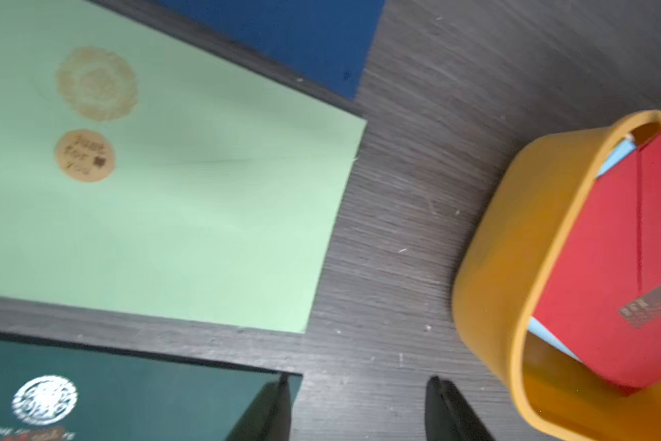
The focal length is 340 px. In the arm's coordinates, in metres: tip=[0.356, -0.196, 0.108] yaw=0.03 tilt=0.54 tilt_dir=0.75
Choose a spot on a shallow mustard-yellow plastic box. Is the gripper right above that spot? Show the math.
Shallow mustard-yellow plastic box: pixel (656, 429)
Where the gripper would land: (280, 296)
Error right in the picture ≈ 0.245 m
Error up in the picture ≈ -0.108 m
Picture right, in the arm's axes = (cos(yaw), sin(yaw)) = (cos(0.03), sin(0.03)) = (1.000, 0.030)
Picture up, in the arm's axes = (-sin(yaw), cos(yaw)) = (-0.030, 1.000)
Move = error right × picture right + error up × picture up = 0.245 × (1.000, 0.030) + (-0.108) × (-0.030, 1.000) = (0.248, -0.101) m
Target = tip + move = (0.356, -0.196) + (0.248, -0.101) = (0.604, -0.297) m
Distance to move = √(0.248² + (-0.101)²) = 0.268 m
Lined up (within 0.02 m)? 0.268 ≥ 0.02, so no
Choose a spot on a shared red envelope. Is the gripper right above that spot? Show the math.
Shared red envelope: pixel (649, 302)
Where the gripper would land: (280, 296)
Error right in the picture ≈ 0.214 m
Error up in the picture ≈ -0.016 m
Picture right, in the arm's axes = (cos(yaw), sin(yaw)) = (cos(0.03), sin(0.03)) = (1.000, 0.030)
Picture up, in the arm's axes = (-sin(yaw), cos(yaw)) = (-0.030, 1.000)
Move = error right × picture right + error up × picture up = 0.214 × (1.000, 0.030) + (-0.016) × (-0.030, 1.000) = (0.214, -0.010) m
Target = tip + move = (0.356, -0.196) + (0.214, -0.010) = (0.570, -0.206) m
Distance to move = √(0.214² + (-0.010)²) = 0.214 m
Lined up (within 0.02 m)? 0.214 ≥ 0.02, so no
